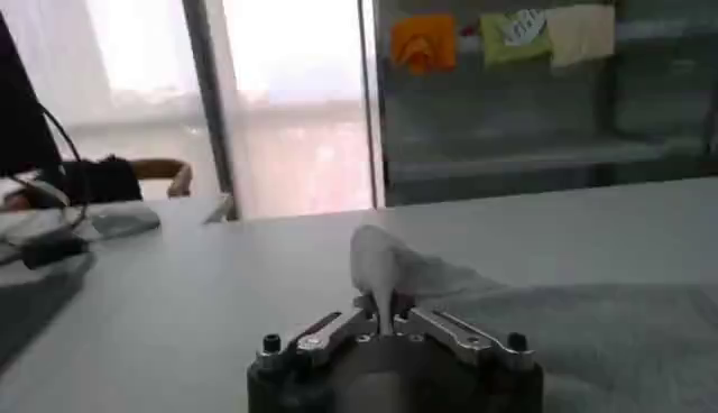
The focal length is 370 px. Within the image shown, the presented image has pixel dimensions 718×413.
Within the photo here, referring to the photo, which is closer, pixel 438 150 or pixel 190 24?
pixel 438 150

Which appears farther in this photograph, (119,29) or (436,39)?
(119,29)

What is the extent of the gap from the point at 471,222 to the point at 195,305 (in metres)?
0.372

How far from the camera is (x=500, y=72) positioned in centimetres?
140.8

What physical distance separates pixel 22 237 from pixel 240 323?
20.28 inches

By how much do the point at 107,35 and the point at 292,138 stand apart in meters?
0.881

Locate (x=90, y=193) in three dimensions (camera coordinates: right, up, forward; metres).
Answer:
(-1.021, 0.067, 1.388)

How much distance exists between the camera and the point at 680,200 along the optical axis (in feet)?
1.792

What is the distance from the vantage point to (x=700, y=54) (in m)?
1.049

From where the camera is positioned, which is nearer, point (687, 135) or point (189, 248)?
point (189, 248)

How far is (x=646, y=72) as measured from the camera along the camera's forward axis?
1.227m

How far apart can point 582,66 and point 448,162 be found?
29.50 inches

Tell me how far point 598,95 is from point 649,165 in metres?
0.351

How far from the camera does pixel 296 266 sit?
447mm

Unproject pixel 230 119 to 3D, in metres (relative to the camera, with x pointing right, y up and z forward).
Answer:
(-0.582, 0.412, 1.657)

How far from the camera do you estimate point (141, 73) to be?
160.4cm

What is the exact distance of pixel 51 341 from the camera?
1.125 feet

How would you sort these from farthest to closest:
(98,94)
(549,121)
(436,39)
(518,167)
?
(98,94) > (549,121) > (518,167) > (436,39)

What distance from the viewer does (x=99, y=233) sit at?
0.596 metres

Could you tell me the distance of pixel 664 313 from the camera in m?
0.296

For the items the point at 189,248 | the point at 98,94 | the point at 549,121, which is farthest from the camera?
the point at 98,94

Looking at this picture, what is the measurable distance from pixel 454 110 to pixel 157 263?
1240mm

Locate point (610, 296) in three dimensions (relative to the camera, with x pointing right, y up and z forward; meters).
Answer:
(0.219, -0.075, 0.320)
